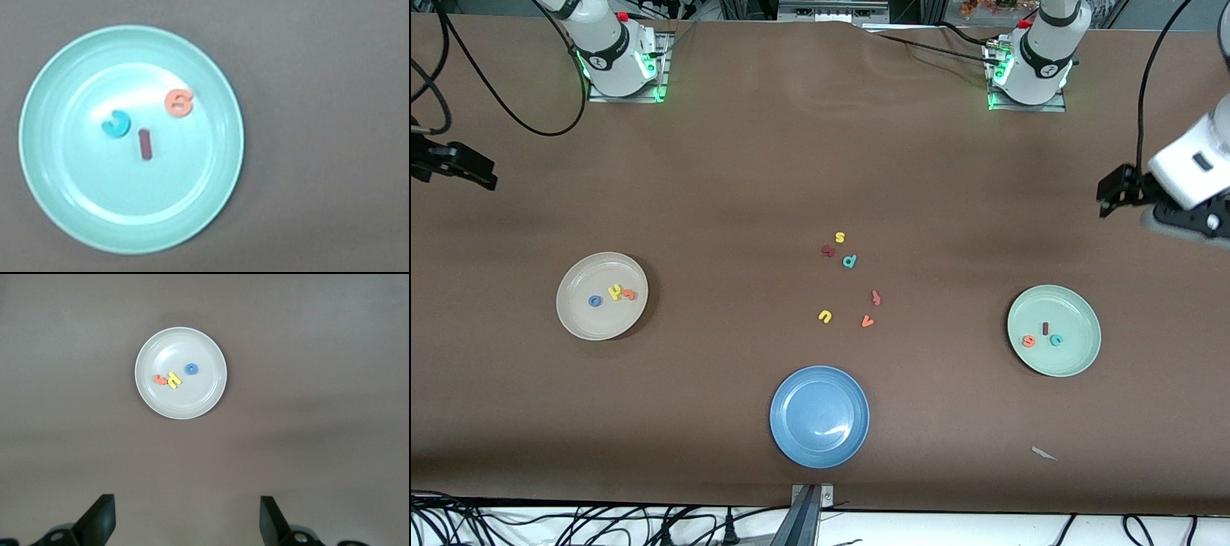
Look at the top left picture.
[request] How wide is the green plate at pixel [58, 180], so I know how far to open the claw? [cm] Reply in plain English.
[reply] Measured across, the green plate at pixel [58, 180] comes to 20 cm.
[request] If I'm looking through this camera, how far away is the green plate at pixel [58, 180]? [cm] Reply in plain English.
[reply] The camera is separated from the green plate at pixel [58, 180] by 55 cm.
